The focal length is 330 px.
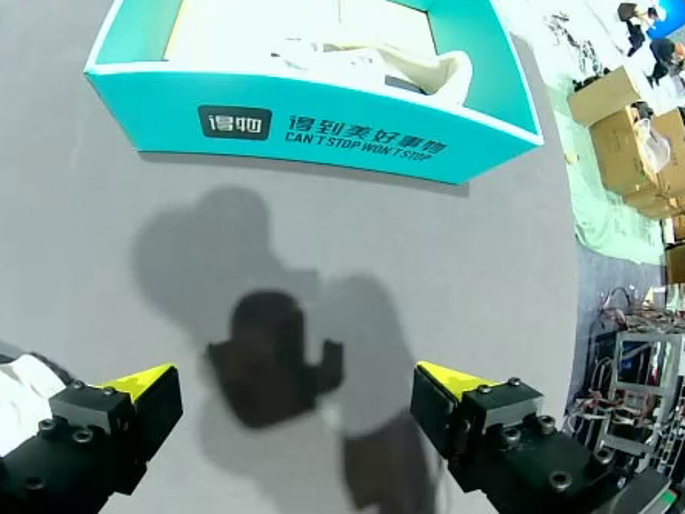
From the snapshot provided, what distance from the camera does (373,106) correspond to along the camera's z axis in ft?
0.70

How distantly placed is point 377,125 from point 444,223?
0.537ft

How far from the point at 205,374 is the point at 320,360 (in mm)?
112

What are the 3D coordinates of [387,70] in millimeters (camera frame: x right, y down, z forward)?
(52, -191, 296)

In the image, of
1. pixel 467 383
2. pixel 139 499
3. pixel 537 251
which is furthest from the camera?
pixel 537 251

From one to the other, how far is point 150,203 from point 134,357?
151 mm

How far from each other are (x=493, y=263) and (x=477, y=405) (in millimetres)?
341

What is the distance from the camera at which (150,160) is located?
0.899 feet

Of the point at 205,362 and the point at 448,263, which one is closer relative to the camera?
the point at 205,362

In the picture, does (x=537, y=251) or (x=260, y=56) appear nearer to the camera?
(x=260, y=56)

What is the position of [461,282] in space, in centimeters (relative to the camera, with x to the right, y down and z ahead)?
(13.8, 2.9, 36.1)

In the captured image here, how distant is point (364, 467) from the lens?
1.009 feet

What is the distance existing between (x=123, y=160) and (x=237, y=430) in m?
0.29

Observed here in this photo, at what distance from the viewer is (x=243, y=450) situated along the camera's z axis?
0.898 feet

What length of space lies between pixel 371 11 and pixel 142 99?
351 millimetres

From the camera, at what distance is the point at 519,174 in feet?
1.36

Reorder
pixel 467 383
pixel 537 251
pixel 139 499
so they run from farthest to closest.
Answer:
pixel 537 251
pixel 139 499
pixel 467 383

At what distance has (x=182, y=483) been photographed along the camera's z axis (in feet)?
0.82

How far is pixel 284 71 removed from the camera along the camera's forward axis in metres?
0.18

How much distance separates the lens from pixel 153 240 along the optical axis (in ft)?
0.88

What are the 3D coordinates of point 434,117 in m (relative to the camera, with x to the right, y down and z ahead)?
(0.071, -0.102, 0.221)

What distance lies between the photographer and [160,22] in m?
0.24
